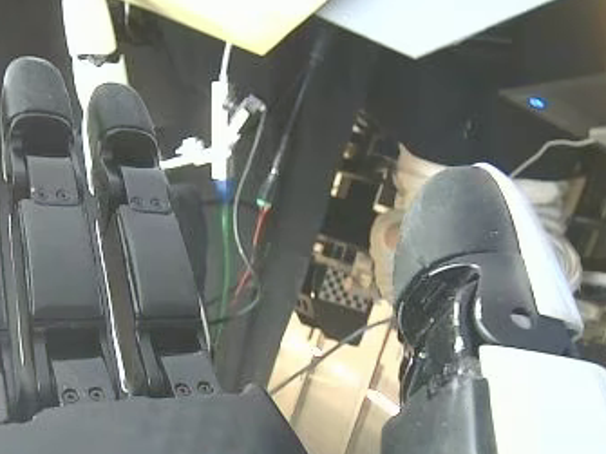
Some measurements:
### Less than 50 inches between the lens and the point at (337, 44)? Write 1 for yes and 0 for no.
1

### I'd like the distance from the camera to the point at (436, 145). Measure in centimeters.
146 centimeters

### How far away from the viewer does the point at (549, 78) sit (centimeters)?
103 centimeters

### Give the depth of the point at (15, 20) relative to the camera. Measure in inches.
24 inches

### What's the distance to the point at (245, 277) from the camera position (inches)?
37 inches

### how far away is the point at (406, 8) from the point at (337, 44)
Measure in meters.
0.54 meters

